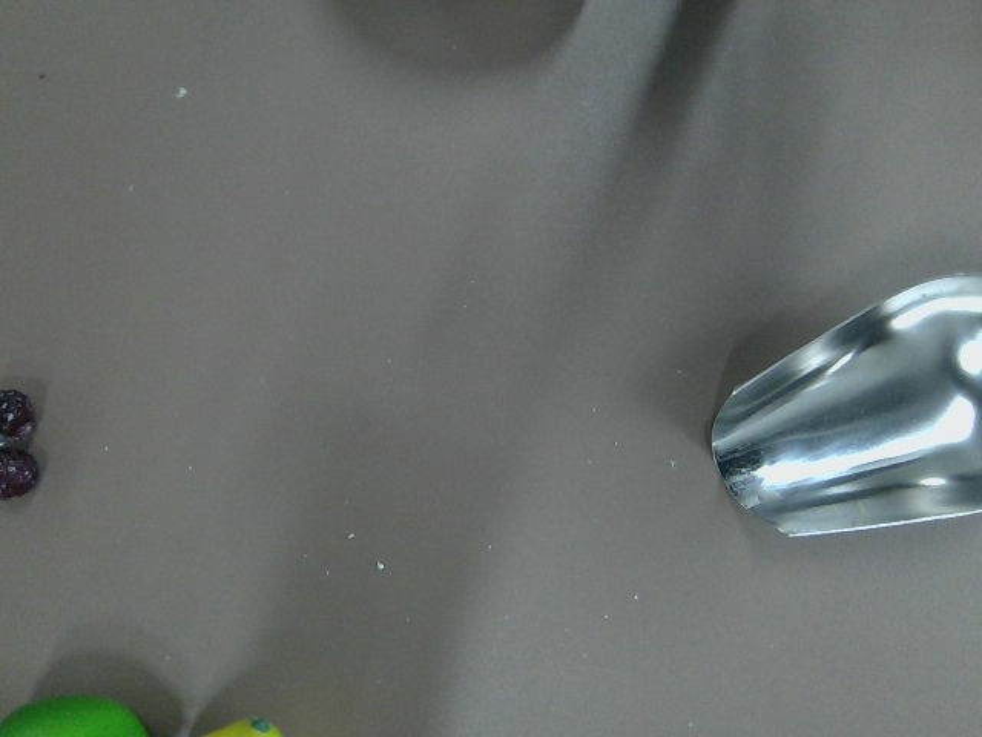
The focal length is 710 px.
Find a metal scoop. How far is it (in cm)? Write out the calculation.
Location: (856, 433)
Endpoints: (842, 325), (868, 527)
Apparent span = √((868 − 842)² + (527 − 325)²) = 204 px
Real span ≈ 9.0 cm
Distance = focal length × real span ÷ apparent span = 710 × 9.0 ÷ 204 = 31.3 cm
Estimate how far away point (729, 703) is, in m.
0.320
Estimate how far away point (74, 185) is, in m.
0.346
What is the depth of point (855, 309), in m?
0.330
